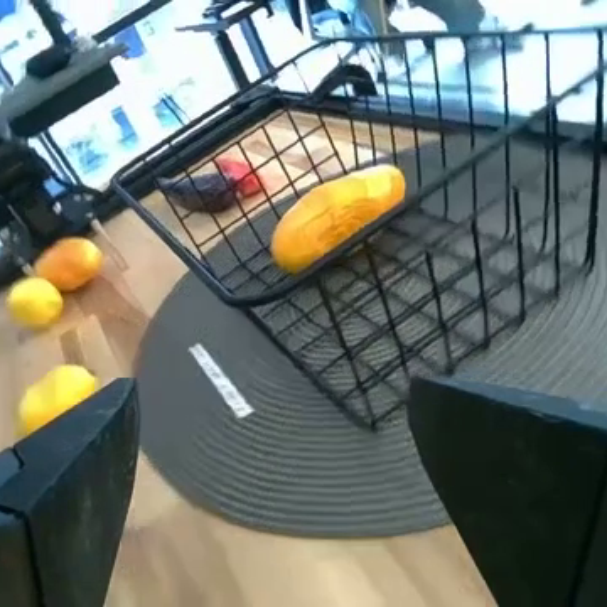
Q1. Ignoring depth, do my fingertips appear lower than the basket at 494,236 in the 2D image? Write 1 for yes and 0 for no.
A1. 1

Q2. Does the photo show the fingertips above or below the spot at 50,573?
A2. above

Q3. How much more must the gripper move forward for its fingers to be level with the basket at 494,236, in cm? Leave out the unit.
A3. 26.7

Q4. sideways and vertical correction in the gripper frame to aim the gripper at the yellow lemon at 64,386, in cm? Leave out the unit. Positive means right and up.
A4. -12.9, -13.9

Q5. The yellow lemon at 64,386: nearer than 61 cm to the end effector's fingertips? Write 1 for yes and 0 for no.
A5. 1

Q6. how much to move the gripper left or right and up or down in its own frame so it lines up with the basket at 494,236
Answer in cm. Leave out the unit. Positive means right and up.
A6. 17.1, -3.0

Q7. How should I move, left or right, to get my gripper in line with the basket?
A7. right

